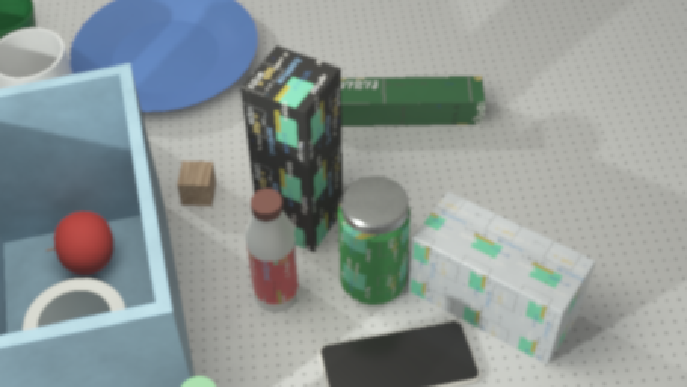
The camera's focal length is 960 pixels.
- Let me know the depth of the surface at (197, 265). Report lengths in cm. Just the number.
= 105.2
- Along the viewing direction, how far away is the box seen at (499, 275) in cm? Just the number.
= 92.5
- Depth estimate for the surface at (367, 99), please. Report lengths in cm. Just the number.
= 115.7
- Tell me the distance from the camera to the surface at (524, 100). Report lengths in cm. Just the number.
= 120.8
- Of the two, the surface at (680, 59) and the surface at (101, 348), which is closest to the camera?
= surface at (101, 348)
- How far is the surface at (14, 241) from me, looking through this camera in cm? Just the number.
= 107.2
- How far away does the surface at (126, 194) sit from the point where this was shot in cm? Just the number.
= 106.1
